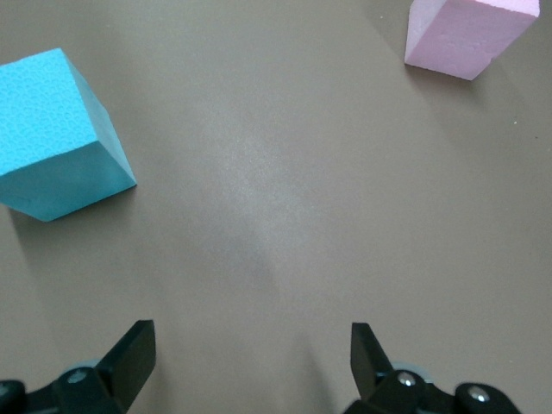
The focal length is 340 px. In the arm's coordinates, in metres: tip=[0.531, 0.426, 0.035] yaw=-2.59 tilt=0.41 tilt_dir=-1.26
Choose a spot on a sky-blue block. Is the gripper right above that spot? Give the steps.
Sky-blue block: pixel (64, 163)
Spot straight below the gripper: (252, 325)
Error right in the picture: about -0.098 m
Error up in the picture: about 0.081 m
Picture right, in the arm's axes = (cos(yaw), sin(yaw)) = (cos(-2.59), sin(-2.59)) = (-0.852, -0.524)
Picture up, in the arm's axes = (-sin(yaw), cos(yaw)) = (0.524, -0.852)
Move = error right * picture right + error up * picture up = -0.098 * (-0.852, -0.524) + 0.081 * (0.524, -0.852) = (0.126, -0.018) m
Goal = tip + move = (0.531, 0.426) + (0.126, -0.018) = (0.657, 0.408) m
Distance to move = sqrt(0.126^2 + (-0.018)^2) = 0.127 m
Lined up (within 0.02 m)? 0.127 >= 0.02, so no
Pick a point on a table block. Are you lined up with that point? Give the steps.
Table block: pixel (454, 38)
Spot straight below the gripper: (252, 325)
Error right in the picture: about 0.145 m
Error up in the picture: about 0.198 m
Picture right, in the arm's axes = (cos(yaw), sin(yaw)) = (cos(-2.59), sin(-2.59)) = (-0.852, -0.524)
Picture up, in the arm's axes = (-sin(yaw), cos(yaw)) = (0.524, -0.852)
Move = error right * picture right + error up * picture up = 0.145 * (-0.852, -0.524) + 0.198 * (0.524, -0.852) = (-0.020, -0.245) m
Goal = tip + move = (0.531, 0.426) + (-0.020, -0.245) = (0.511, 0.181) m
Distance to move = sqrt((-0.020)^2 + (-0.245)^2) = 0.246 m
Lined up (within 0.02 m)? 0.246 >= 0.02, so no
